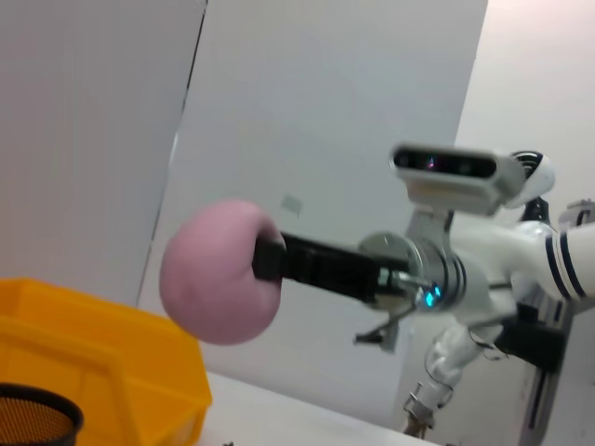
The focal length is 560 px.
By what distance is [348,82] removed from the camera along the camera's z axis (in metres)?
0.812

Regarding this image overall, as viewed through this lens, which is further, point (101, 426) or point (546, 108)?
point (546, 108)

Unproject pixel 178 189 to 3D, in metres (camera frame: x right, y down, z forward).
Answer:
(-0.169, -0.055, 0.848)

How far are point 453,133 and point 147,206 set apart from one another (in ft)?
1.462

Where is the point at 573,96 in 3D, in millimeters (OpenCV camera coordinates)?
(1125, -518, 2281)

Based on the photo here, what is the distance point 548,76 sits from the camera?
7.519 feet

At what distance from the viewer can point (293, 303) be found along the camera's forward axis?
31.95 inches

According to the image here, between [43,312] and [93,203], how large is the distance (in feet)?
0.613

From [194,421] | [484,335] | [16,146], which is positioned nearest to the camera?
[194,421]

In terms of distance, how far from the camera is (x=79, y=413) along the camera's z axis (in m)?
0.322

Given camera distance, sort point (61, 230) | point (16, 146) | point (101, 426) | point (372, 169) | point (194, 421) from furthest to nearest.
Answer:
1. point (372, 169)
2. point (61, 230)
3. point (16, 146)
4. point (194, 421)
5. point (101, 426)

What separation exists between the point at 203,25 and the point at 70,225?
37.6 centimetres

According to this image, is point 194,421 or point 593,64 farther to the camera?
point 593,64

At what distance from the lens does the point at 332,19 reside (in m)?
0.821

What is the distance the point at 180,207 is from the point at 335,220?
0.232m

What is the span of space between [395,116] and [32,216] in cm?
48.6

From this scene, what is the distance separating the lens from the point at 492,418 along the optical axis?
2.308m

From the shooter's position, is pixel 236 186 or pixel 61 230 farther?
pixel 236 186

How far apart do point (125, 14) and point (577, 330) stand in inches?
64.81

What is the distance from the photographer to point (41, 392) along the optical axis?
33.9 cm

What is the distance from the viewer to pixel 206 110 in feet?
2.773

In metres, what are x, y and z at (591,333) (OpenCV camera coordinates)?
(0.908, 0.325, 1.728)

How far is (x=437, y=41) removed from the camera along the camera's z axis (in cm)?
79.7
